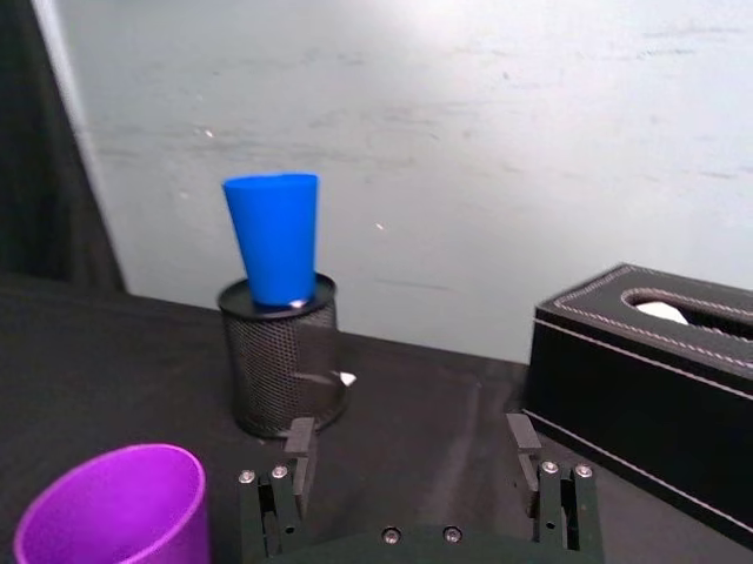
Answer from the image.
Q1. How long is the blue cup at (273, 206) in reality?
[a] 0.142 meters [b] 0.095 meters
A1. b

Q2. What gripper opening do I need for the blue cup at (273, 206)?
[a] 0.049 meters [b] 0.437 meters [c] 0.211 meters [d] 0.102 meters
A2. a

Q3. In this image, which is closer: the purple cup at (130, 505) or the blue cup at (273, 206)?
[a] the blue cup [b] the purple cup
A3. b

